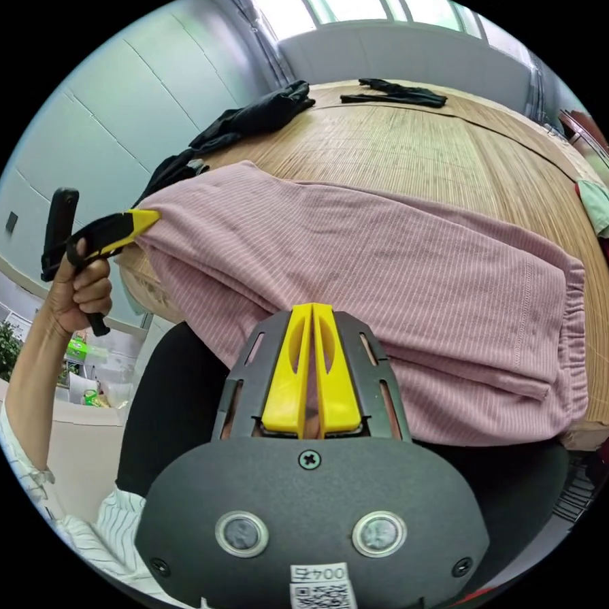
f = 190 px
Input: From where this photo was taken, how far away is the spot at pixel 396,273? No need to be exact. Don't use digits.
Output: eighteen centimetres
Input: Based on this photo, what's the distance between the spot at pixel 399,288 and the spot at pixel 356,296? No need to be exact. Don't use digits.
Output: four centimetres
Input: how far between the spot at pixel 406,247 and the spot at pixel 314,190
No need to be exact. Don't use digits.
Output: sixteen centimetres
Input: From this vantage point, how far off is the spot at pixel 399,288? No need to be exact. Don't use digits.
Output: seventeen centimetres
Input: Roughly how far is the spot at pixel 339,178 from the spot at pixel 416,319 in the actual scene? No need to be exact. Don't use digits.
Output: twenty-nine centimetres
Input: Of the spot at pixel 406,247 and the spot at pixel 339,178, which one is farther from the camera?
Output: the spot at pixel 339,178
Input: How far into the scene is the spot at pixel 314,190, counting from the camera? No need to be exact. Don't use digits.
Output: twenty-six centimetres
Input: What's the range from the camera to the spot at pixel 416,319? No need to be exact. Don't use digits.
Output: fifteen centimetres
